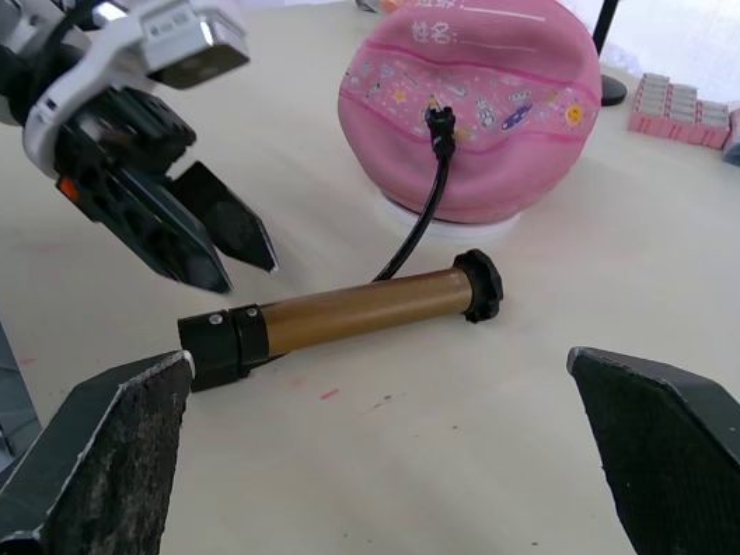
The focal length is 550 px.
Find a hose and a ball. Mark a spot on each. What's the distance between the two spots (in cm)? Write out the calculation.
Hose: pixel (421, 224), depth ≈ 34.1 cm
Ball: pixel (498, 126), depth ≈ 35.1 cm
Gap across the image ≈ 8.3 cm
Depth gap = 35.1 - 34.1 = 1.0 cm
Total distance = √(gap across the image² + depth gap²) = √(8.3² + 1.0²) = 8.4 cm
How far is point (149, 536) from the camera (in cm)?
7.9
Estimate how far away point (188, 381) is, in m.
0.102
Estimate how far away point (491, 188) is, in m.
0.357
